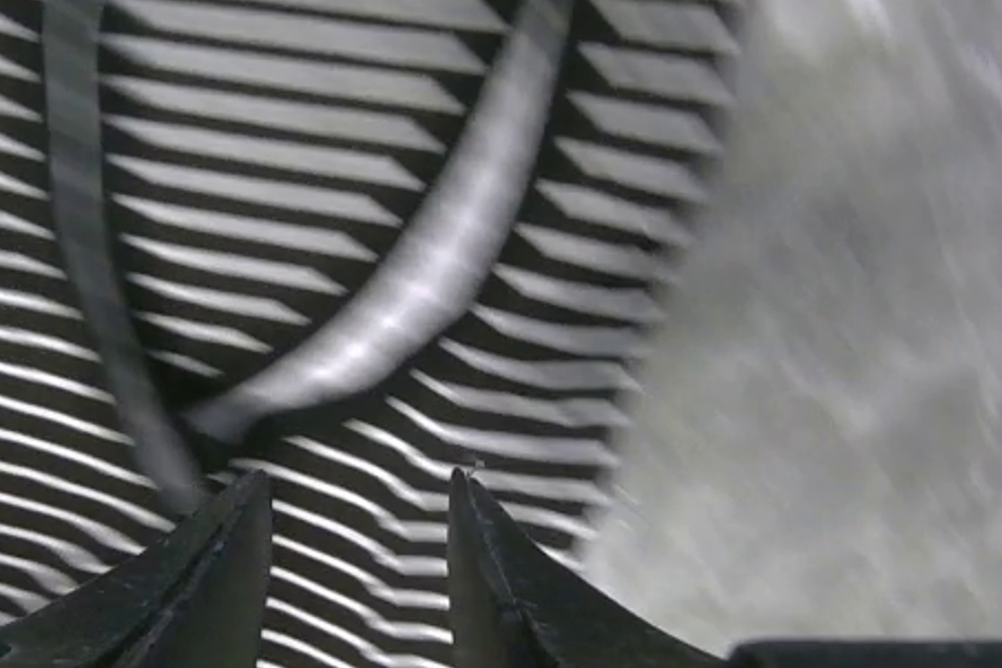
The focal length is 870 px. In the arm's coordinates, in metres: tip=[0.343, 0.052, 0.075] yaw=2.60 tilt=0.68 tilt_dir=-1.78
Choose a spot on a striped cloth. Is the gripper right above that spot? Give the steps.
Striped cloth: pixel (405, 109)
Where the gripper would land: (439, 402)
Gap right in the image ≈ -0.008 m
Gap up in the image ≈ 0.068 m
Image right, in the arm's axes = (cos(yaw), sin(yaw)) = (cos(2.60), sin(2.60)) = (-0.857, 0.516)
Image up, in the arm's axes = (-sin(yaw), cos(yaw)) = (-0.516, -0.857)
Move = gap right × image right + gap up × image up = -0.008 × (-0.857, 0.516) + 0.068 × (-0.516, -0.857) = (-0.028, -0.062) m
New position = tip + move = (0.343, 0.052) + (-0.028, -0.062) = (0.315, -0.010) m
Distance to move = √((-0.028)² + (-0.062)²) = 0.068 m
Lined up (within 0.02 m)? 0.068 ≥ 0.02, so no
